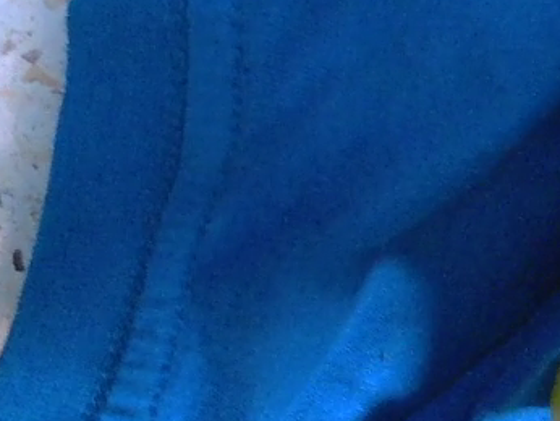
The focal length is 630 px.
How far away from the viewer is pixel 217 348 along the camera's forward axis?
9.4 centimetres

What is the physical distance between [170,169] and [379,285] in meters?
0.04

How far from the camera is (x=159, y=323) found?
91mm

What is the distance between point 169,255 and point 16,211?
23 millimetres

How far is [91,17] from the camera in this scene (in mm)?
83

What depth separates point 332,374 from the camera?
0.10m

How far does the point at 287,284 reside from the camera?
3.74 inches

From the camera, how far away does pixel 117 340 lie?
9.0cm

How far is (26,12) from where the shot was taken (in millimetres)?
80

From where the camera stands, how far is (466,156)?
0.324 feet

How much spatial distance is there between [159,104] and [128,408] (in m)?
0.04

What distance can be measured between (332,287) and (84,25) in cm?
5.2

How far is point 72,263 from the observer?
0.09 m

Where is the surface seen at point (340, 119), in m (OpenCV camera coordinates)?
(0.009, -0.014, 0.095)

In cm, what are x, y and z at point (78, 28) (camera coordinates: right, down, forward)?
(-2.8, -2.5, 8.3)

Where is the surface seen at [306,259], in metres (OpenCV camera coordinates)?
(0.004, 0.007, 0.096)

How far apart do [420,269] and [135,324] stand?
44 millimetres

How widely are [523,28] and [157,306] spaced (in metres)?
0.07
